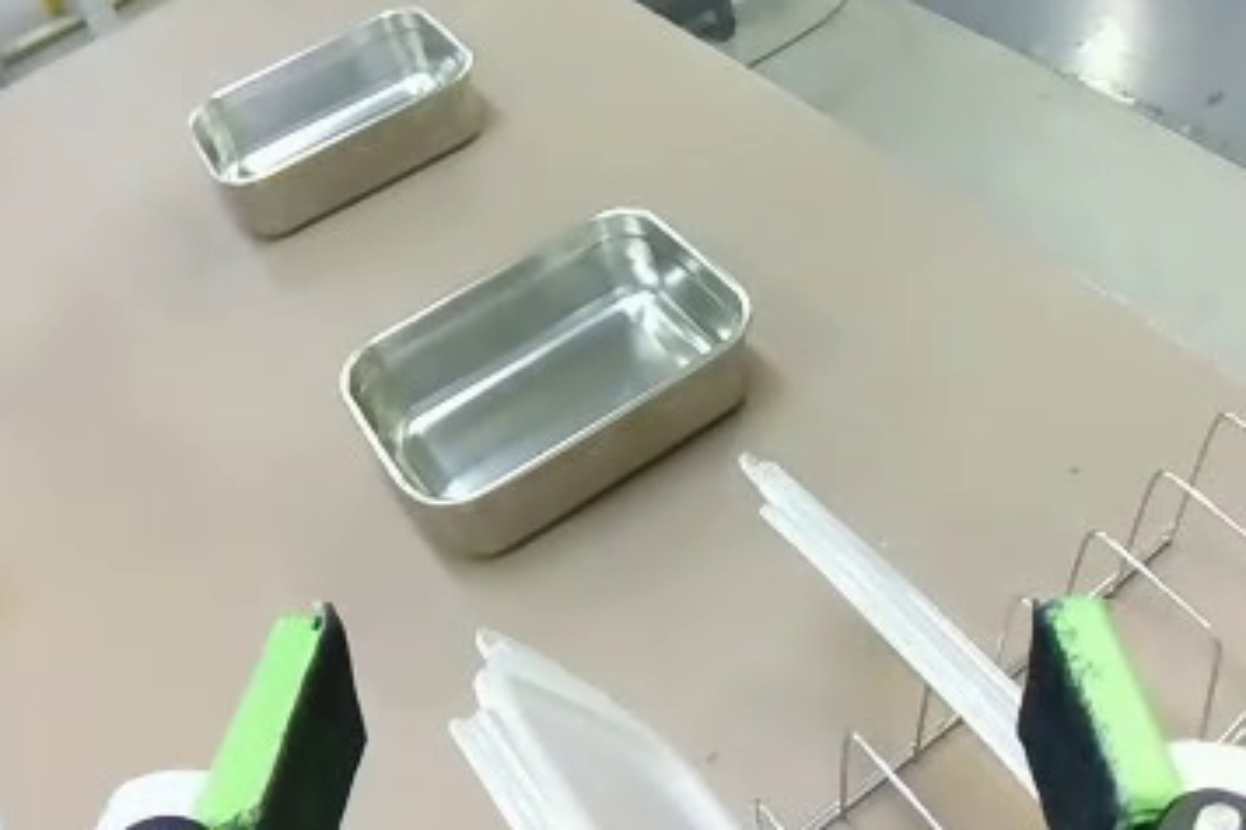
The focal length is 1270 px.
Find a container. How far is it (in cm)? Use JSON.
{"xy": [537, 386], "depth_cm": 65.8}
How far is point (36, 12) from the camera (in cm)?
315.4
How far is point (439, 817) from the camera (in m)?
0.483
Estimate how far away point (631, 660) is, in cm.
52.4
